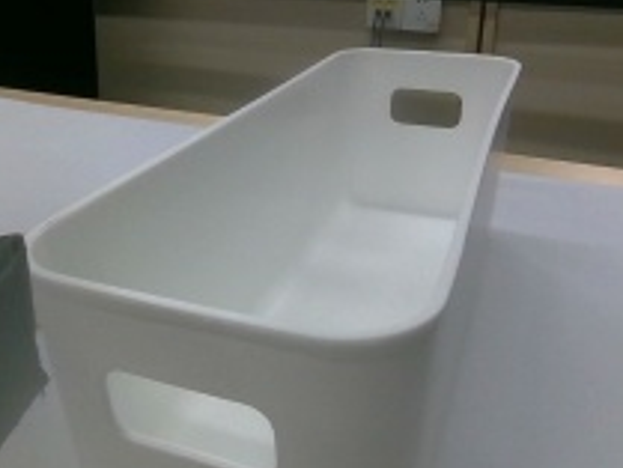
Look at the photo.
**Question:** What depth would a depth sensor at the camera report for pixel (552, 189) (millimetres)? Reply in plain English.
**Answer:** It's about 427mm away.

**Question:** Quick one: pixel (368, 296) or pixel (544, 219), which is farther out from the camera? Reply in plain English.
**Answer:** The farther one is pixel (544, 219).

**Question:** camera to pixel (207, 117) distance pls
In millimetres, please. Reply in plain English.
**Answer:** That's 642mm.

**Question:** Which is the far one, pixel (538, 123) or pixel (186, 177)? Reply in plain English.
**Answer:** Pixel (538, 123) sits farther back.

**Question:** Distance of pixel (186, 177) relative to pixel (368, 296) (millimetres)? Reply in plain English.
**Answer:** Best guess: 127mm.

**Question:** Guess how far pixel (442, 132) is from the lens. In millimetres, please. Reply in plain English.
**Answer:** Approximately 370mm.

